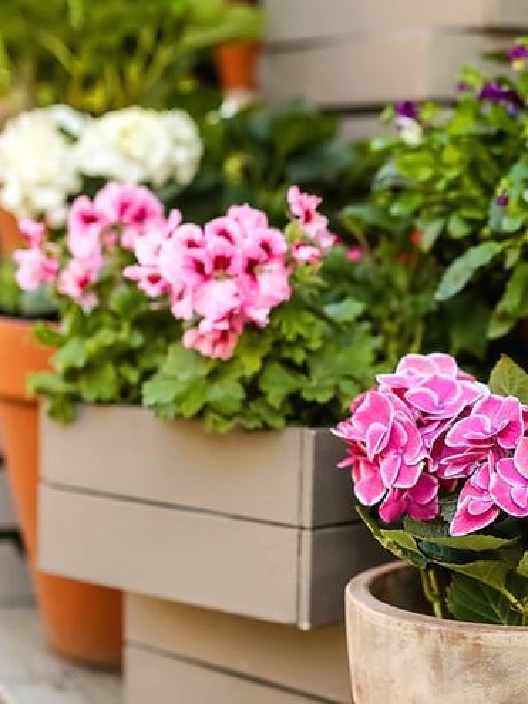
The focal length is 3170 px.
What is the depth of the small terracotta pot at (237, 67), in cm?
312.6
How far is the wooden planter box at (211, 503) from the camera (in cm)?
230.0
